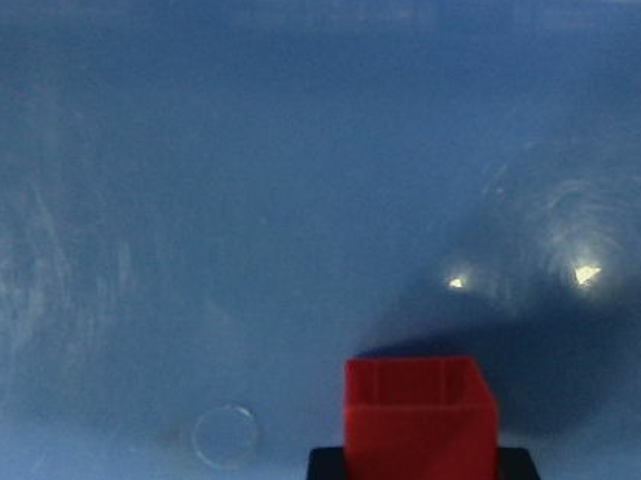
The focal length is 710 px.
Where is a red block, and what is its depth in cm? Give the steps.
Pixel: (420, 415)
Edge pixels: (348, 476), (495, 476)
Span in pixels = 495 - 348 = 147 px
Real span ≈ 3.0 cm
Distance from the camera = focal length * real span / span in pixels = 710 * 3.0 / 147 = 14.5 cm
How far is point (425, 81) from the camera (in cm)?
16.7
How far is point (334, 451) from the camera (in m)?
0.154
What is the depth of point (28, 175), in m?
0.166
